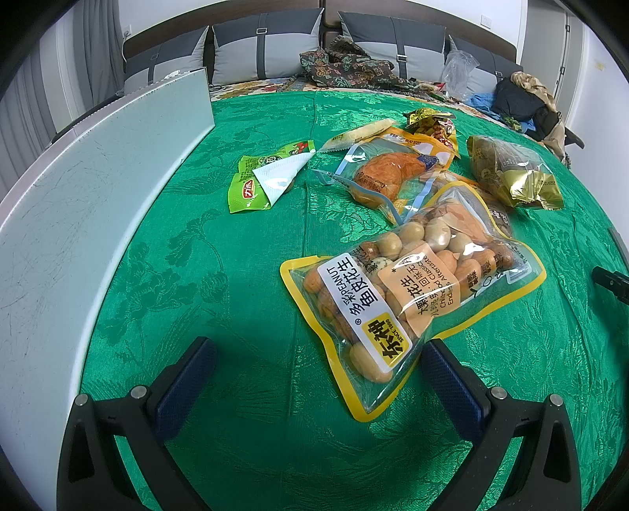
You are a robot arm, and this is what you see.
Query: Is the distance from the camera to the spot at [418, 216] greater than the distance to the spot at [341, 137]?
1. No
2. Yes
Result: 1. No
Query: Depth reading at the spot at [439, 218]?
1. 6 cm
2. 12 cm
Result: 2. 12 cm
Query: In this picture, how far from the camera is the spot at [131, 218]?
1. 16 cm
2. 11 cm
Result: 1. 16 cm
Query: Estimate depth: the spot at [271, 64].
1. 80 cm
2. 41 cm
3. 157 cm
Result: 1. 80 cm
